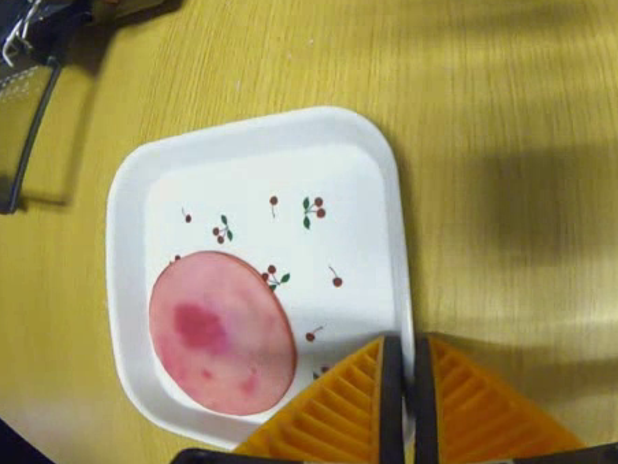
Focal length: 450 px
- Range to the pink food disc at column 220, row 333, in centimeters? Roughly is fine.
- 20 centimeters
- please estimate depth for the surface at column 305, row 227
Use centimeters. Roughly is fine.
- 18 centimeters
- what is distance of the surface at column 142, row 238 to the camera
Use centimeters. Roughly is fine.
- 23 centimeters
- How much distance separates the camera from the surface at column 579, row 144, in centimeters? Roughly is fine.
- 14 centimeters
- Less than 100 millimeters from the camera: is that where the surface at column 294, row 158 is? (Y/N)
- N
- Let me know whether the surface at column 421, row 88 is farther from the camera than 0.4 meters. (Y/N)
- N
